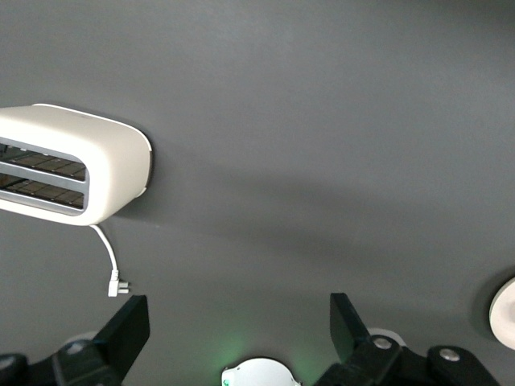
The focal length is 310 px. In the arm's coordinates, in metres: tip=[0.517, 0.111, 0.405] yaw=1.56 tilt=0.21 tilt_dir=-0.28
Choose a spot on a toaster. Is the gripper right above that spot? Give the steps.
Toaster: at (68, 169)
Spot straight below the gripper: (266, 164)
Error right in the image ≈ -0.279 m
Error up in the image ≈ 0.022 m
Image right, in the arm's axes = (cos(yaw), sin(yaw)) = (cos(1.56), sin(1.56)) = (0.011, 1.000)
Image up, in the arm's axes = (-sin(yaw), cos(yaw)) = (-1.000, 0.011)
Move = error right × image right + error up × image up = -0.279 × (0.011, 1.000) + 0.022 × (-1.000, 0.011) = (-0.025, -0.279) m
Goal = tip + move = (0.517, 0.111) + (-0.025, -0.279) = (0.492, -0.168) m
Length of the move = √((-0.025)² + (-0.279)²) = 0.280 m
Lined up (within 0.02 m)? 0.280 ≥ 0.02, so no
